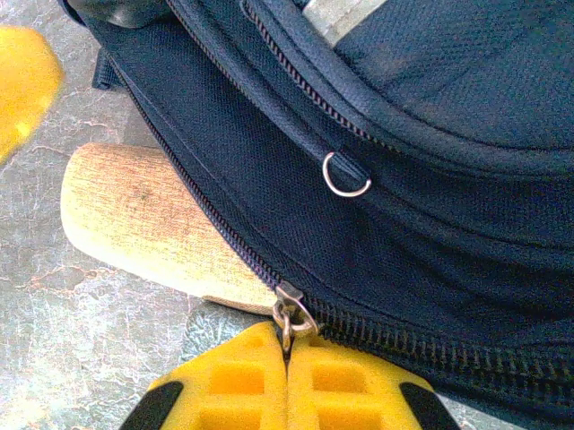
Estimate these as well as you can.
Distance, point (195, 107) to point (184, 141) (inches)? Just the number. Answer: 0.5
Check whether point (184, 141) lies at a greater depth than point (226, 287). Answer: no
I'd like the distance from the camera to point (334, 347). Report lengths in inches. Just the number. Answer: 3.0
How far is point (195, 107) from where the picture was taken (inches)? Just the number. Answer: 4.3
Is point (26, 154) farther from the camera than point (218, 38), or is it the other way around? Answer: point (26, 154)
Please determine how far apart point (26, 154) and point (334, 347) are. Report lengths in inches. Just the number. Answer: 11.5
What depth would a depth sensor at the camera report for point (222, 245) (inches)? Just the number. Answer: 5.4
